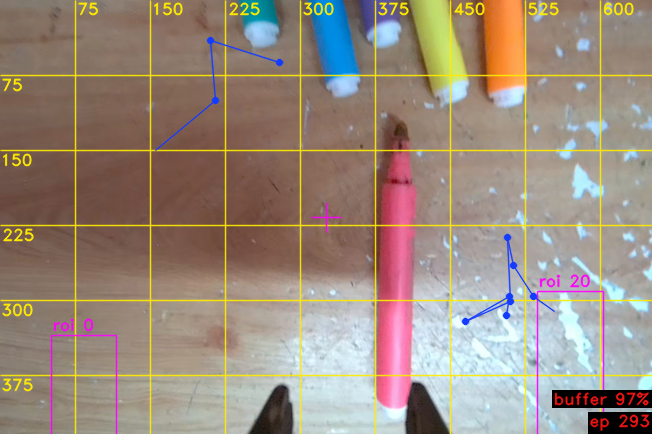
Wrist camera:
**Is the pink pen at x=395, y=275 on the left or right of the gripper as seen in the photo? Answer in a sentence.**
From the hand's current position, the pink pen at x=395, y=275 is to the right.

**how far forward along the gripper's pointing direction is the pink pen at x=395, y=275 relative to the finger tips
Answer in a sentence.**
In the pointing direction, the distance still to close between the jaws and the pink pen at x=395, y=275 is 6.9 cm.

